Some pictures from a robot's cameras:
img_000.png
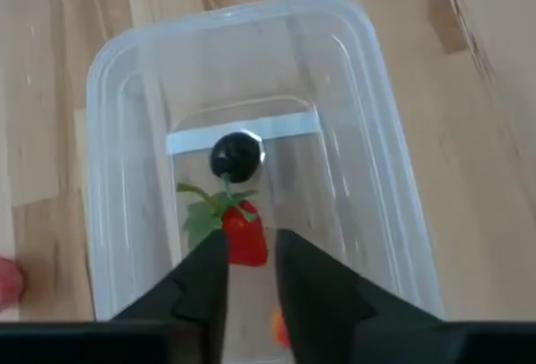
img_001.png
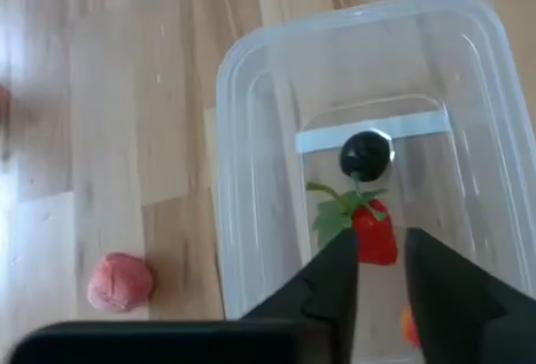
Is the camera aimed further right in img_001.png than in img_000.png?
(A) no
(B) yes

A

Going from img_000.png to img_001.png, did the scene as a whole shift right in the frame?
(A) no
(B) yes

B

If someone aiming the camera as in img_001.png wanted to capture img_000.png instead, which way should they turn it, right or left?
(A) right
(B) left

A

